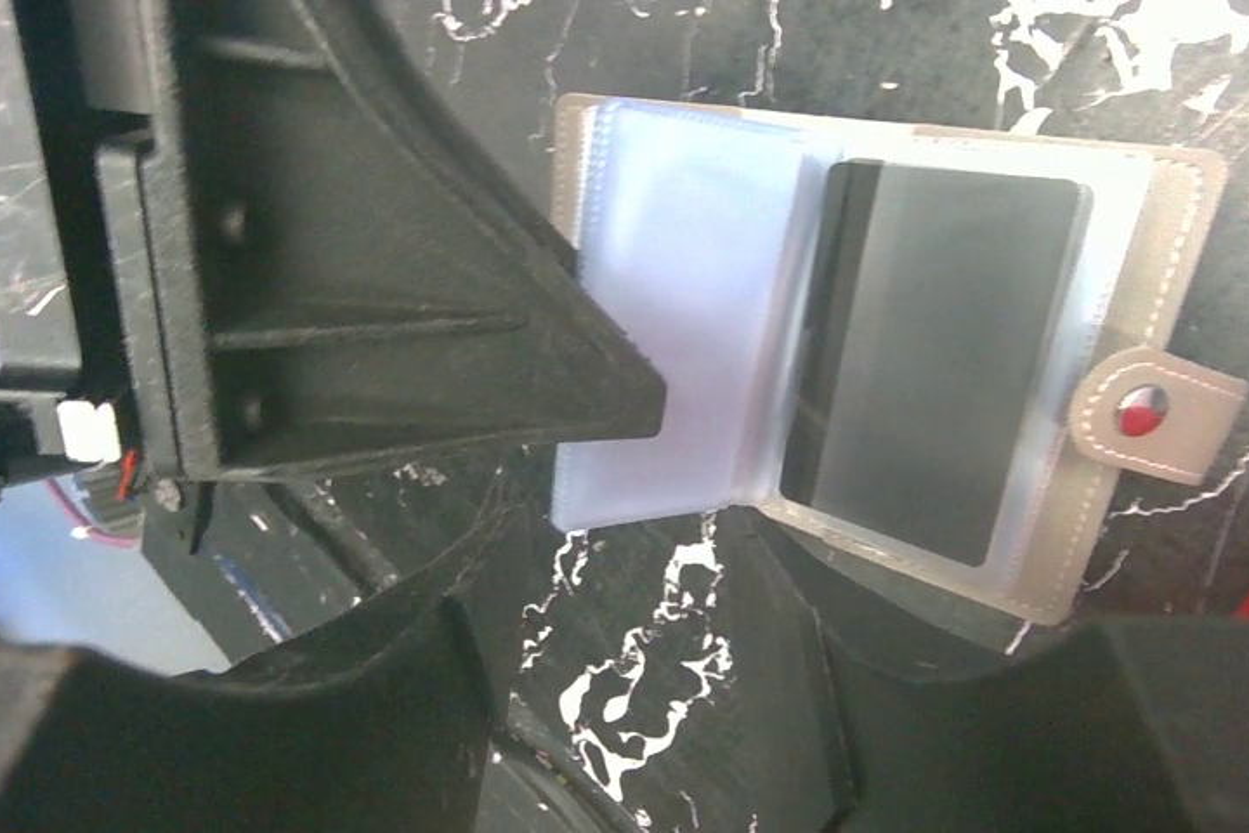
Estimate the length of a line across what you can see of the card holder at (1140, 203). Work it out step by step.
True size ≈ 10.4 cm
Opposite edges: (873, 559), (913, 125)
Size in the image = √((913 − 873)² + (559 − 125)²) = 436 px
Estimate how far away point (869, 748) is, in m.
0.06
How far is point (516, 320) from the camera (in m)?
0.13
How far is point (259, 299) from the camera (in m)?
0.12
